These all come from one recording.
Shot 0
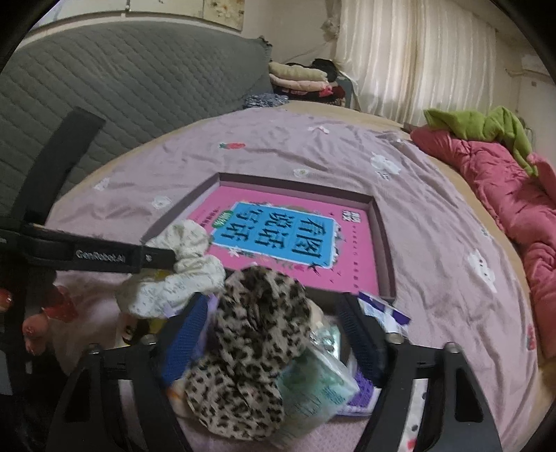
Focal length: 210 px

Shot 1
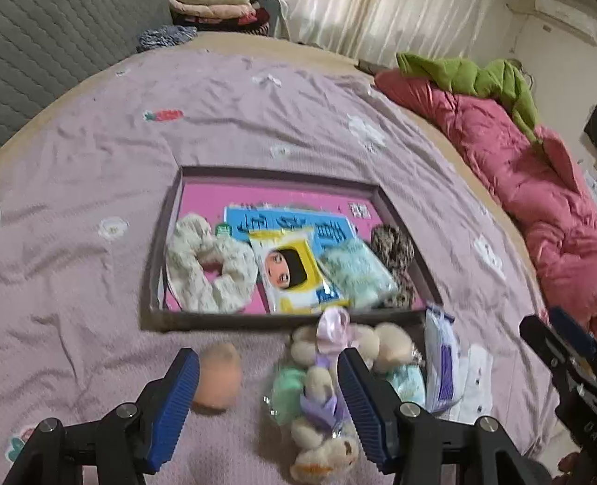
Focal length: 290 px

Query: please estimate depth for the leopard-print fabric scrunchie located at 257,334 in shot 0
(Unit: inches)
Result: 4.3 inches
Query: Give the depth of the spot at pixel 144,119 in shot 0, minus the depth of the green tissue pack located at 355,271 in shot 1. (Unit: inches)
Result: 12.0 inches
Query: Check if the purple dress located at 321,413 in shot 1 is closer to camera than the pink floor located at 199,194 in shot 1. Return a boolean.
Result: True
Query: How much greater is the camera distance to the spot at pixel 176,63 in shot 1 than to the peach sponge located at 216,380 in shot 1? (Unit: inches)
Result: 19.0 inches
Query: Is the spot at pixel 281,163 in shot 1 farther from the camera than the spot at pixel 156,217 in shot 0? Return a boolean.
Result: True
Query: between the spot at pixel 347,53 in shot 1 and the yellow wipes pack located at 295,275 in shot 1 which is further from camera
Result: The spot at pixel 347,53 in shot 1
